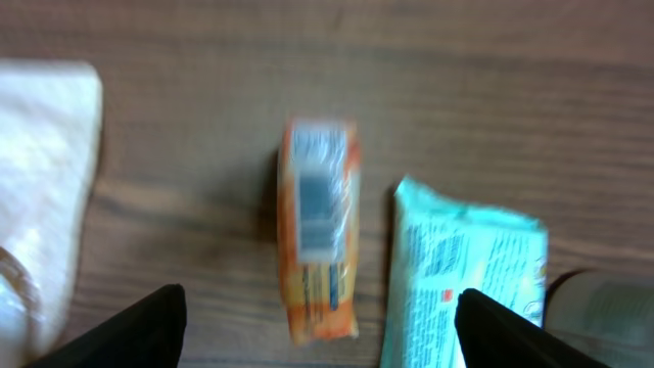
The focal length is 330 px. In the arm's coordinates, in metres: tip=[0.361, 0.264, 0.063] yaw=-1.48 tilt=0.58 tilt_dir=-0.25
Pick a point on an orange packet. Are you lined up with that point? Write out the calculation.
Orange packet: pixel (319, 151)
Going straight down, the gripper lands at: (315, 295)
Offset right in the picture: about 0.000 m
Offset up in the picture: about 0.047 m
Picture right, in the arm's axes = (cos(yaw), sin(yaw)) = (cos(-1.48), sin(-1.48)) = (0.091, -0.996)
Picture up, in the arm's axes = (-sin(yaw), cos(yaw)) = (0.996, 0.091)
Move = offset right * picture right + offset up * picture up = 0.000 * (0.091, -0.996) + 0.047 * (0.996, 0.091) = (0.047, 0.004) m
Target = tip + move = (0.361, 0.264) + (0.047, 0.004) = (0.408, 0.268) m
Length of the move = sqrt(0.047^2 + 0.004^2) = 0.047 m
Lined up (within 0.02 m)? 0.047 >= 0.02, so no
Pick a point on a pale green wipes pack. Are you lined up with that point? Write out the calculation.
Pale green wipes pack: pixel (468, 245)
Going straight down, the gripper lands at: (315, 295)
Offset right in the picture: about 0.073 m
Offset up in the picture: about 0.013 m
Picture right, in the arm's axes = (cos(yaw), sin(yaw)) = (cos(-1.48), sin(-1.48)) = (0.091, -0.996)
Picture up, in the arm's axes = (-sin(yaw), cos(yaw)) = (0.996, 0.091)
Move = offset right * picture right + offset up * picture up = 0.073 * (0.091, -0.996) + 0.013 * (0.996, 0.091) = (0.020, -0.072) m
Target = tip + move = (0.361, 0.264) + (0.020, -0.072) = (0.381, 0.192) m
Length of the move = sqrt(0.020^2 + (-0.072)^2) = 0.075 m
Lined up (within 0.02 m)? 0.075 >= 0.02, so no
